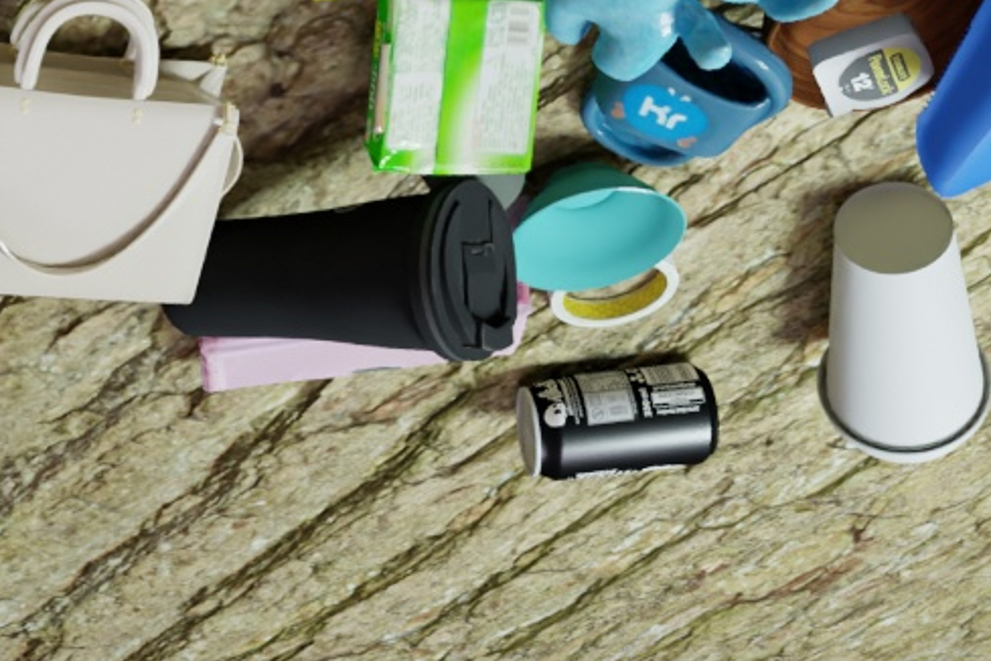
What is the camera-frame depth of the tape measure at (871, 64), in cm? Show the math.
Edge pixels: (817, 85), (925, 46)
Actual size across the line of sight ≈ 6.5 cm
Size in the image = √((925 − 817)² + (85 − 46)²) = 115 px
Focal length ≈ 1860 px
Depth = focal length × actual size ÷ size in the image = 1860 × 6.5 ÷ 115 = 105.1 cm
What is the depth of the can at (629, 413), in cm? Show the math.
Edge pixels: (516, 428), (717, 406)
Actual size across the line of sight ≈ 15.7 cm
Size in the image = √((717 − 516)² + (428 − 406)²) = 202 px
Depth = focal length × actual size ÷ size in the image = 1860 × 15.7 ÷ 202 = 144.6 cm
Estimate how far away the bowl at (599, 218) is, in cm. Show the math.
Edge pixels: (514, 227), (685, 227)
Actual size across the line of sight ≈ 11.3 cm
Size in the image = 685 − 514 = 171 px
Depth = focal length × actual size ÷ size in the image = 1860 × 11.3 ÷ 171 = 122.9 cm
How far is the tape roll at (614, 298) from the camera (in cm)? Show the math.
Edge pixels: (548, 311), (679, 274)
Actual size across the line of sight ≈ 9.8 cm
Size in the image = √((679 − 548)² + (311 − 274)²) = 136 px
Depth = focal length × actual size ÷ size in the image = 1860 × 9.8 ÷ 136 = 134.0 cm
